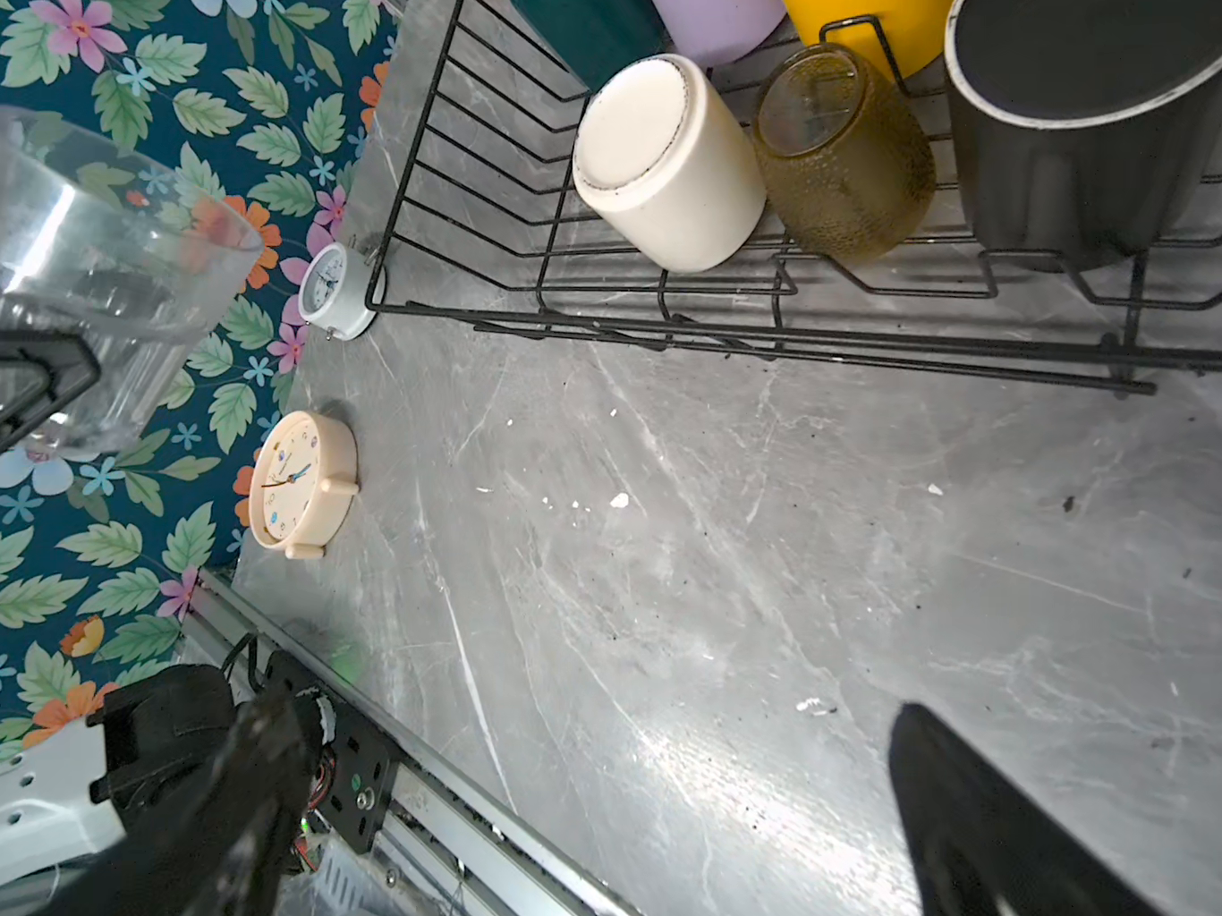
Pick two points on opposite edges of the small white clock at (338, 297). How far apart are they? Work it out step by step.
Real span: about 7.8 cm
Edge pixels: (320, 328), (362, 257)
Apparent span = sqrt((362 - 320)^2 + (328 - 257)^2) = 82 px
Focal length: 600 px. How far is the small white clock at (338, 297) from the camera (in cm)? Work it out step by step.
Depth = focal length * real span / apparent span = 600 * 7.8 / 82 = 57.1 cm
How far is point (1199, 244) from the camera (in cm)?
24.0
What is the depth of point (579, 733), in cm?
36.0
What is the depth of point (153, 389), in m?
0.218
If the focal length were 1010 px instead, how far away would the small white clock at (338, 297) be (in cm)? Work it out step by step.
Depth = focal length * real span / apparent span = 1010 * 7.8 / 82 = 96.1 cm
